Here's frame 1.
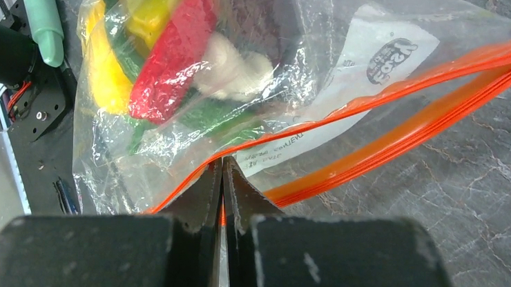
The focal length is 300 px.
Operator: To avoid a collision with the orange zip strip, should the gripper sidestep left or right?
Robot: left
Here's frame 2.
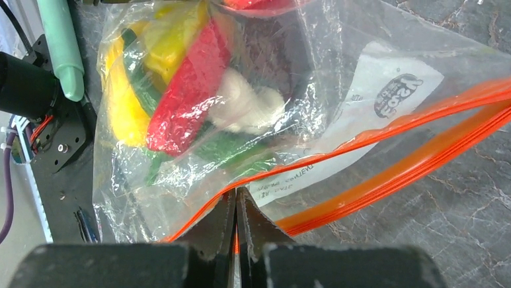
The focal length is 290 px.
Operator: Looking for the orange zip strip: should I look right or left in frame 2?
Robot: right
